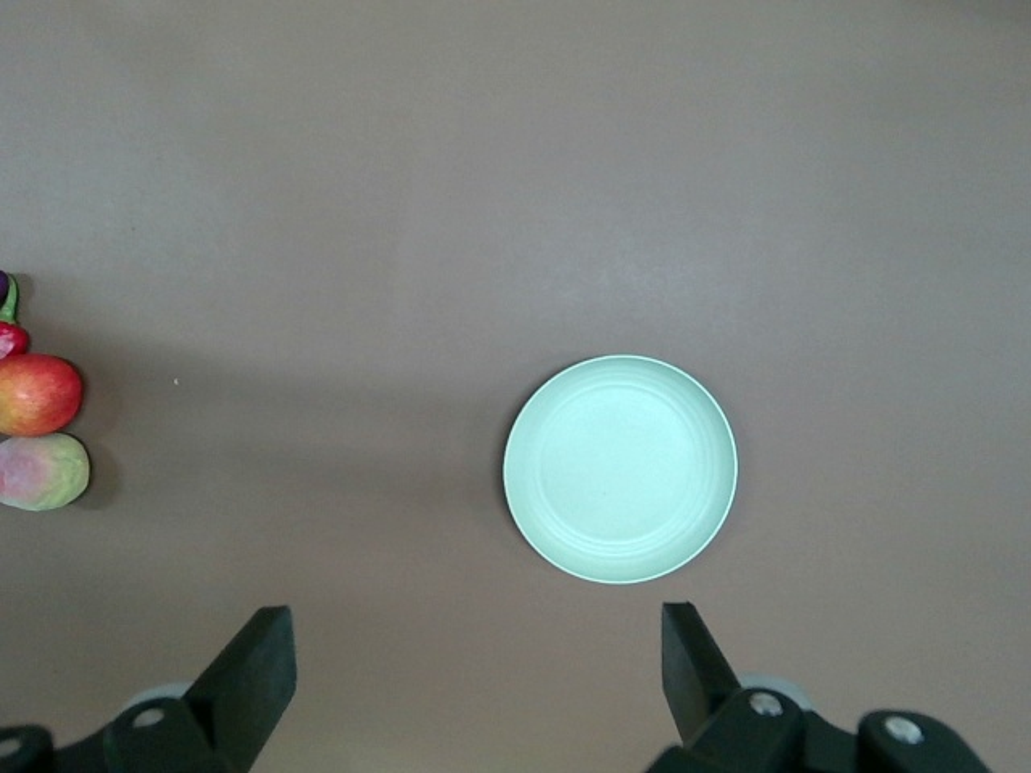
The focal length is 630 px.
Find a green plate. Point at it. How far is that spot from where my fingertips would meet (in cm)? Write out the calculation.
Where the fingertips would meet: pixel (478, 616), depth ~ 16.4 cm
Green plate: pixel (621, 454), depth ~ 61.4 cm
Ahead = object depth - fingertip depth = 61.4 - 16.4 = 45.0 cm
Right of the fingertips ~ 11.1 cm
Down from the fingertips ~ 0.5 cm
Straight-line distance = sqrt(ahead**2 + right**2 + down**2) = sqrt(45.0**2 + 11.1**2 + 0.5**2) = 46.4 cm
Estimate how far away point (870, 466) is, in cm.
61.8
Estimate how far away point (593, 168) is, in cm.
59.2
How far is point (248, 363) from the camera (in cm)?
61.5
